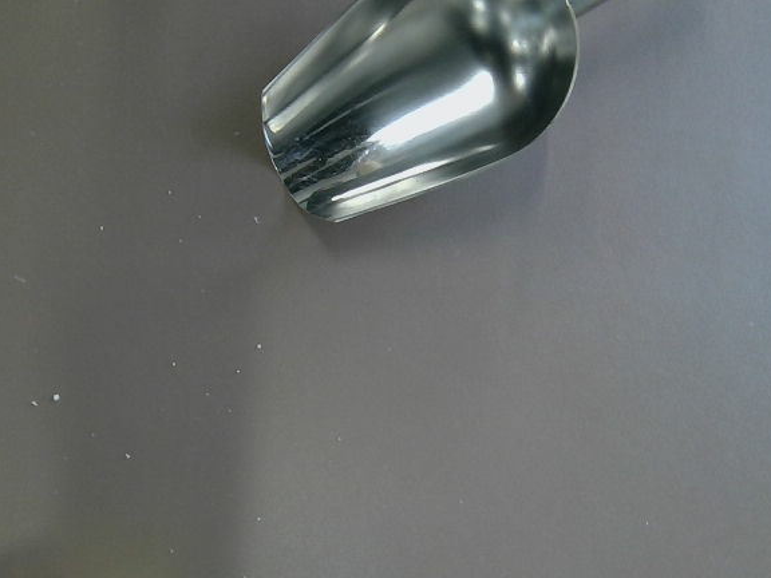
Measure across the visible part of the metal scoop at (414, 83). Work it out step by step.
Physical size ≈ 14.8 cm
Endpoints: (266, 143), (574, 19)
Size in the image = sqrt((574 - 266)^2 + (143 - 19)^2) = 332 px
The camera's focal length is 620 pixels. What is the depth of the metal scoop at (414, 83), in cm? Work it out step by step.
Depth = focal length * physical size / size in the image = 620 * 14.8 / 332 = 27.6 cm
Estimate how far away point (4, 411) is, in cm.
30.4
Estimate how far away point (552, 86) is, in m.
0.275
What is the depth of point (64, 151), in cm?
30.2
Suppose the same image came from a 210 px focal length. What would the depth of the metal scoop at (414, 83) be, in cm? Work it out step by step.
Depth = focal length * physical size / size in the image = 210 * 14.8 / 332 = 9.4 cm
